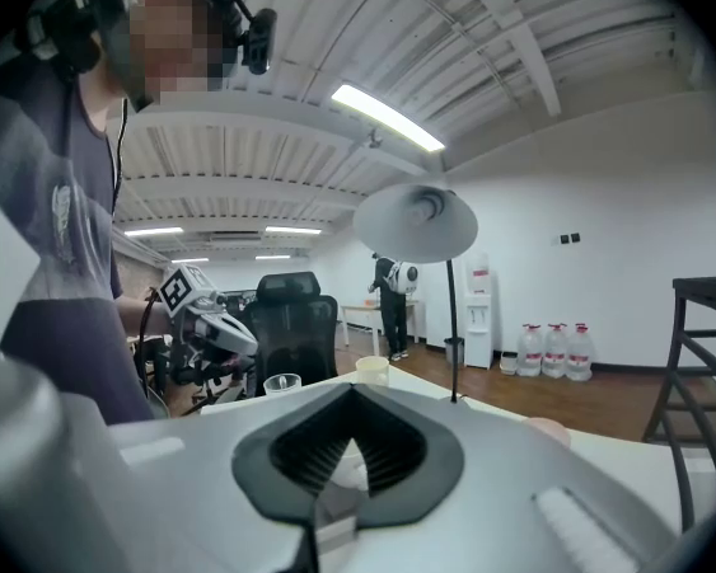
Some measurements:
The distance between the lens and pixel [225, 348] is 248 mm.
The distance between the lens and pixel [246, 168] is 2377 mm.
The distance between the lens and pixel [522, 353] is 1588 mm.
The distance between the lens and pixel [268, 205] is 3688 mm.
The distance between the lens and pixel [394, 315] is 2555 mm.
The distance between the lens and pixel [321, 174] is 2920 mm.
